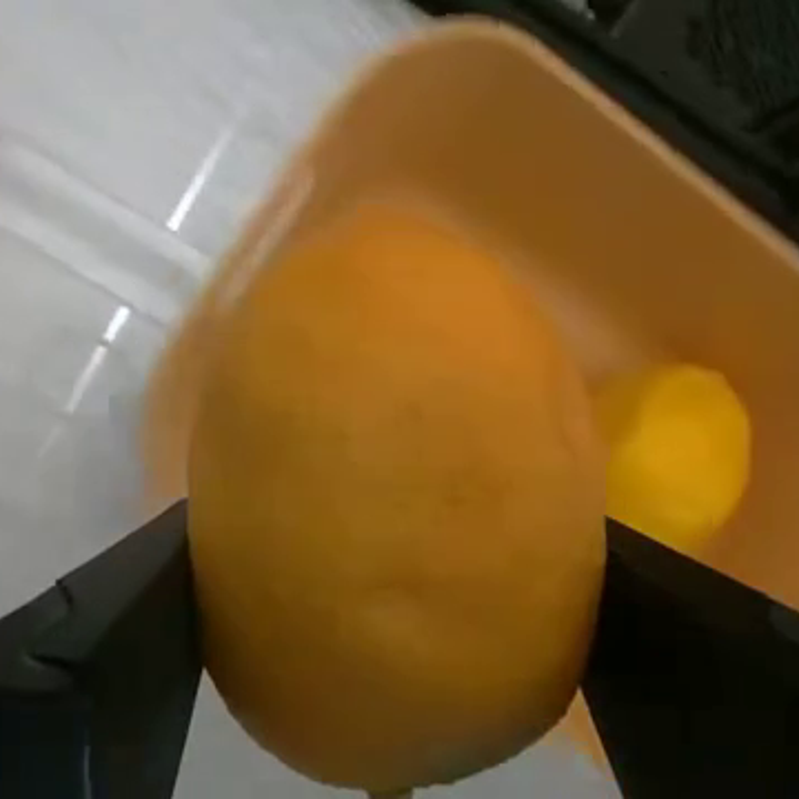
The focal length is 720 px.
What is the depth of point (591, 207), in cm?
20.6
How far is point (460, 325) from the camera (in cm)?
8.4
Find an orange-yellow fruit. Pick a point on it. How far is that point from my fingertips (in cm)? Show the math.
Where the fingertips would meet: pixel (395, 528), depth ≈ 10.9 cm
Orange-yellow fruit: pixel (398, 451), depth ≈ 7.7 cm
Forward = object depth - fingertip depth = 7.7 - 10.9 = -3.2 cm
Right of the fingertips ≈ -0.3 cm
Down from the fingertips ≈ -1.4 cm
Straight-line distance = √(forward² + right² + down²) = √((-3.2)² + (-0.3)² + (-1.4)²) = 3.5 cm
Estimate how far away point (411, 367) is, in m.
0.080
